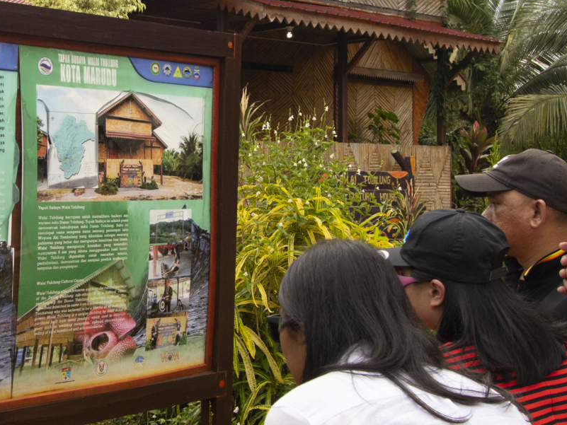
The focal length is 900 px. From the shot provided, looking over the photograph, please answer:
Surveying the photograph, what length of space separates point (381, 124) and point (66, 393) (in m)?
12.9

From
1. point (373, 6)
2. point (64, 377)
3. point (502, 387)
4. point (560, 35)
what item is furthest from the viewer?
point (560, 35)

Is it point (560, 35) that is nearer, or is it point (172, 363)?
point (172, 363)

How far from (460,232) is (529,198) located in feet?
2.28

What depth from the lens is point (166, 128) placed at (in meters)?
3.76

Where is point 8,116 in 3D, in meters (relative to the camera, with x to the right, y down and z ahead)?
(-0.98, -0.34, 3.12)

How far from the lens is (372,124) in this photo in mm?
15619

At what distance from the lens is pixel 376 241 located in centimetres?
592

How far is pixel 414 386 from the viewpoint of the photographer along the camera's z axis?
5.39ft

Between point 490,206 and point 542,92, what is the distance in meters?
19.1

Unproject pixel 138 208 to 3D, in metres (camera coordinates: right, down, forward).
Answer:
(-0.59, -0.02, 3.64)

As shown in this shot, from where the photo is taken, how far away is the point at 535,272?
2840mm

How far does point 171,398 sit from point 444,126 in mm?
13271

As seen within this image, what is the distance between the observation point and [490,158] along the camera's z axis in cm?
2131

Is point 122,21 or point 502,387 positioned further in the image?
point 122,21

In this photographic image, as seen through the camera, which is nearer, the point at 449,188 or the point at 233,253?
the point at 233,253

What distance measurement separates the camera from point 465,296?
2.21 m

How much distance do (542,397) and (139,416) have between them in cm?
330

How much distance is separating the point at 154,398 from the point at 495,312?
74.9 inches

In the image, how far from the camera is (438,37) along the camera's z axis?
46.2ft

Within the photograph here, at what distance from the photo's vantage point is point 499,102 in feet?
75.5

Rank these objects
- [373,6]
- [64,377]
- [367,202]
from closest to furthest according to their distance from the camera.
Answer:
[64,377] < [367,202] < [373,6]

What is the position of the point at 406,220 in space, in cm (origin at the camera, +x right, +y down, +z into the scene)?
(99, 5, 775)
